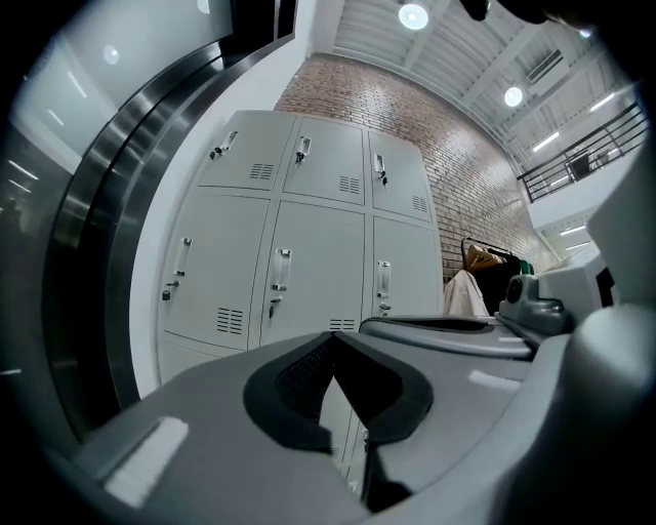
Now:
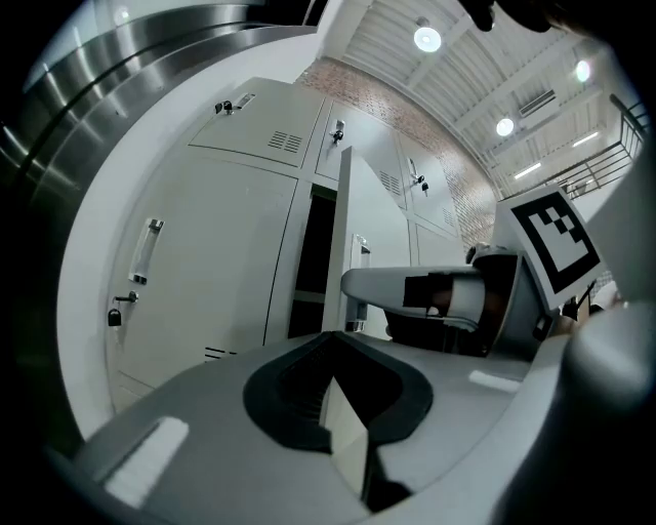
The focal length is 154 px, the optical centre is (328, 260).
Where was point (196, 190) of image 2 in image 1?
[207, 218]
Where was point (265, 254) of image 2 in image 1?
[250, 253]
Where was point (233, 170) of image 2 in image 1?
[228, 201]
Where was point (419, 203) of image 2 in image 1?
[381, 196]
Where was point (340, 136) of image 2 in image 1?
[302, 156]
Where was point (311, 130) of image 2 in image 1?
[281, 155]
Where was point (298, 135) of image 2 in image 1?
[270, 163]
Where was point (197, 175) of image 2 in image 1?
[206, 208]
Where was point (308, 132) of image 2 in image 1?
[278, 158]
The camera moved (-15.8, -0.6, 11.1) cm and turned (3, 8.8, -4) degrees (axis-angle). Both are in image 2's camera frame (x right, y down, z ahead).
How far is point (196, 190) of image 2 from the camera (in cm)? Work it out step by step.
Match in image 1: (207, 218)
Lens distortion: too large to triangulate
Depth ~ 20.5 cm
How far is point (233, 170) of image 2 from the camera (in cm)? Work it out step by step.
Match in image 1: (228, 201)
Lens distortion: too large to triangulate
Depth ~ 23.6 cm
